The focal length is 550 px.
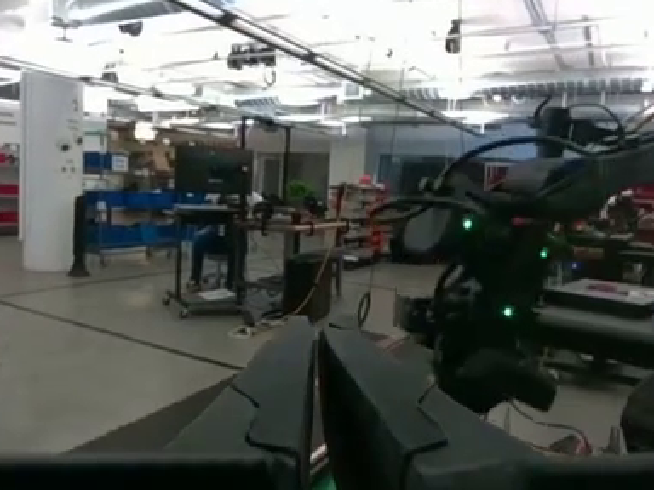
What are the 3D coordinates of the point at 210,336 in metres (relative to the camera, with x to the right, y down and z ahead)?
(-0.844, 0.654, 3.897)

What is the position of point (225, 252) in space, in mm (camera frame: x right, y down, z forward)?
(-877, 66, 4670)

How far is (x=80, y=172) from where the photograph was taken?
5.297 meters

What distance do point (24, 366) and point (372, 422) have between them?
3559 mm

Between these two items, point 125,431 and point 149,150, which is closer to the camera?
point 125,431

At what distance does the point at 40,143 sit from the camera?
16.685 ft

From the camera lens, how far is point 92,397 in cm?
274.4

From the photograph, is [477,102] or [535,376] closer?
[535,376]

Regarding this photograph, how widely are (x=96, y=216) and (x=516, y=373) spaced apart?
5.596 m

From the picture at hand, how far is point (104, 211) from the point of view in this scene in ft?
17.816

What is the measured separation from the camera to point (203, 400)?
111.49 inches

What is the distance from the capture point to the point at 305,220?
4878mm

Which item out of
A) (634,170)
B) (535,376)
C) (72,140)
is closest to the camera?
(535,376)

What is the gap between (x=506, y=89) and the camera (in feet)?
17.488

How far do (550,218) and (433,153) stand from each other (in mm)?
5153

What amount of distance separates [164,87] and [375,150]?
2168 millimetres

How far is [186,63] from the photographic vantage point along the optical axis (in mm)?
5230

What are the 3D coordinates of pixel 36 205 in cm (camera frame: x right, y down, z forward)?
(-285.6, -39.3, 512.8)

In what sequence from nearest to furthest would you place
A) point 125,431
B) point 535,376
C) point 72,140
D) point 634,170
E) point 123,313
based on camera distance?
1. point 535,376
2. point 634,170
3. point 125,431
4. point 123,313
5. point 72,140

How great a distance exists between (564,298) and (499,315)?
0.727m

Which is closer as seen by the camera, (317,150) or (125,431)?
(125,431)

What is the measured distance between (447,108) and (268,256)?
2211 millimetres

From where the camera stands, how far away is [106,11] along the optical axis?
4.411 m
